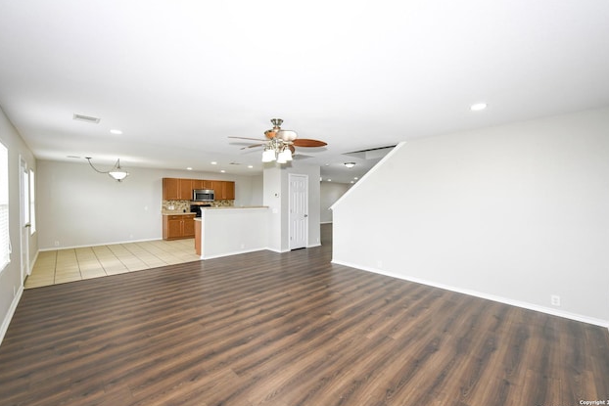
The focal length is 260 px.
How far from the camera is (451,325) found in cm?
288

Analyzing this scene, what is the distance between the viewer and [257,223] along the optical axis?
23.0ft

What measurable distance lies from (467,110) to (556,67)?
935 millimetres

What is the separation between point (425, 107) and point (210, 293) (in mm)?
3764

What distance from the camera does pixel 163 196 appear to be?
355 inches

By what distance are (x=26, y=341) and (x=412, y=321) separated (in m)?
3.96

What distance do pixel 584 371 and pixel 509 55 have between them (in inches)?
101

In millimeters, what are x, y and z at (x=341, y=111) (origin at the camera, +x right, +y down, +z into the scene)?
(420, -1045, 2960)

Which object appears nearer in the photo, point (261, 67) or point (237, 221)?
point (261, 67)

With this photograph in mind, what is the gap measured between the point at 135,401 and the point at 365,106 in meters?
3.17

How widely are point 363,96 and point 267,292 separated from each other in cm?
298

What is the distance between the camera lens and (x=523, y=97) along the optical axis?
2509mm

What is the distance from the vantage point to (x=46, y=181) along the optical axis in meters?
7.06

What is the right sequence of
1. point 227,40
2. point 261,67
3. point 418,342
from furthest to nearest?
point 418,342 > point 261,67 > point 227,40

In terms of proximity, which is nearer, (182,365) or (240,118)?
(182,365)

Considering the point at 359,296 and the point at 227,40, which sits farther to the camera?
the point at 359,296

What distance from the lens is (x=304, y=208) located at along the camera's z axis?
7333 mm

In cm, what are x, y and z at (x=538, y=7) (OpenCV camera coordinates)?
(121, -101, 133)

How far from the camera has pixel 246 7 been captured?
4.49 ft

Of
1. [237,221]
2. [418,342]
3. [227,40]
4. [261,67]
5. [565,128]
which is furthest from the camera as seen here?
[237,221]

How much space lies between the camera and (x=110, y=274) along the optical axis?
489 cm

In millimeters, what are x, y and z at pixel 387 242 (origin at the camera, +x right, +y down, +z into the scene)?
(1515, 715, 4747)

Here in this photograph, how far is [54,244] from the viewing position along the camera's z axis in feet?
23.5
